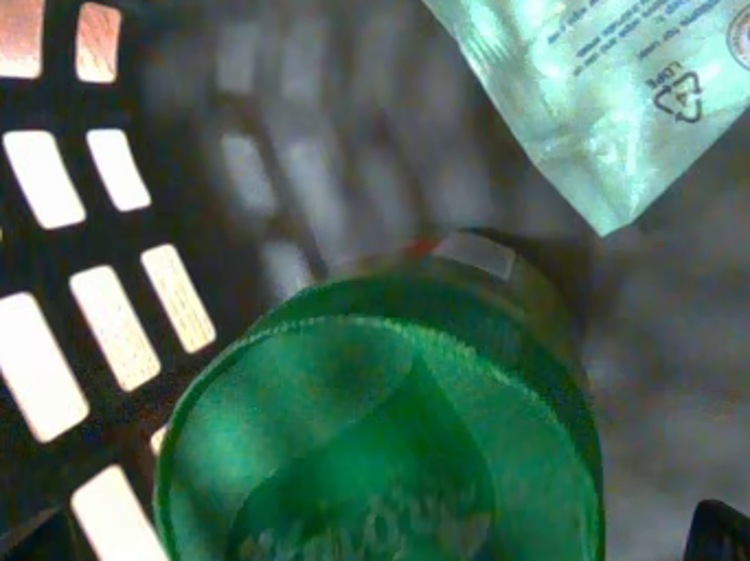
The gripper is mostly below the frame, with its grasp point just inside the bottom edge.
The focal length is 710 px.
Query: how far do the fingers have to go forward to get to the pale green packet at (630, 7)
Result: roughly 0.066m
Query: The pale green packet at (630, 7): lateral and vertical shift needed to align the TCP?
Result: right 0.044m; up 0.062m
